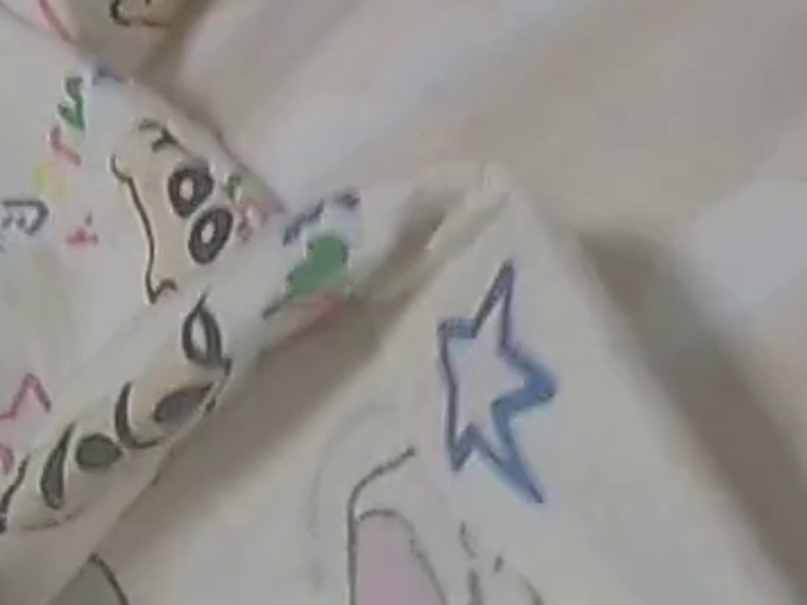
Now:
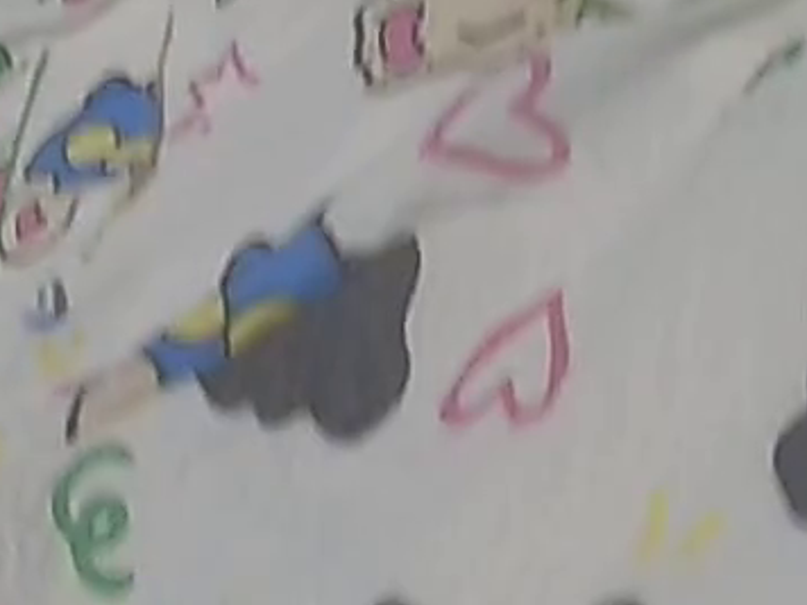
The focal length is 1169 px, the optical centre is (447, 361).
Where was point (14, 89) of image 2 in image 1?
out of view
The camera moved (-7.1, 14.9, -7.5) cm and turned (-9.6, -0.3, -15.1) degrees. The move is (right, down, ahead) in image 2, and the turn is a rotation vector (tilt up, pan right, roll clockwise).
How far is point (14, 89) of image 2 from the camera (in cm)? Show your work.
In image 1: out of view, so can't triangulate
Estimated depth ≈ 26.3 cm
